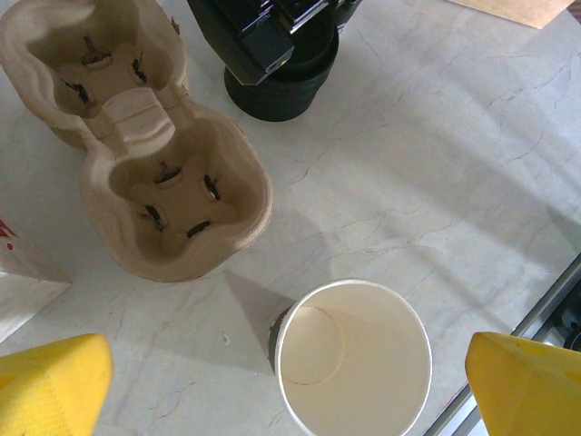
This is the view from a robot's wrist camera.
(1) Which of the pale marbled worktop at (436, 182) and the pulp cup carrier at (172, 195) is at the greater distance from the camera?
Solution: The pale marbled worktop is deeper.
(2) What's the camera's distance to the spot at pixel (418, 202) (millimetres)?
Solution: Approximately 347 mm.
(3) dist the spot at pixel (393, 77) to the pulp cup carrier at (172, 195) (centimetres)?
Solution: Estimated: 26.5 cm.
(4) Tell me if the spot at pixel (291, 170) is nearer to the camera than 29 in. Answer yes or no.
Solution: Yes.
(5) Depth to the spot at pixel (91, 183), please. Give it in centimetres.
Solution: It's roughly 21.5 cm from the lens.
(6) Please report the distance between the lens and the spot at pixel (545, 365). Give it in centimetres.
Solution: Depth: 7.1 cm.
